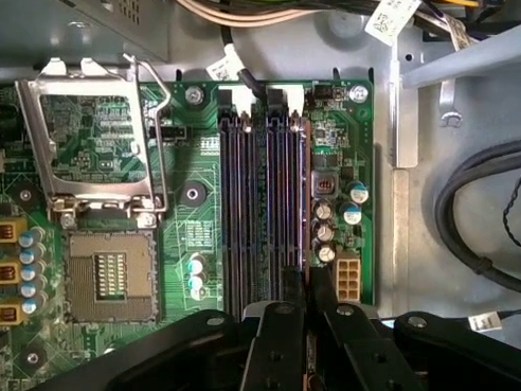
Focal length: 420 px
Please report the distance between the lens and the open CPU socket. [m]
0.186 meters
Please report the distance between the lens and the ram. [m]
0.178 meters
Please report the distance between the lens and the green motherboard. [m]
0.186 meters
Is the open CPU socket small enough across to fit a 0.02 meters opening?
No
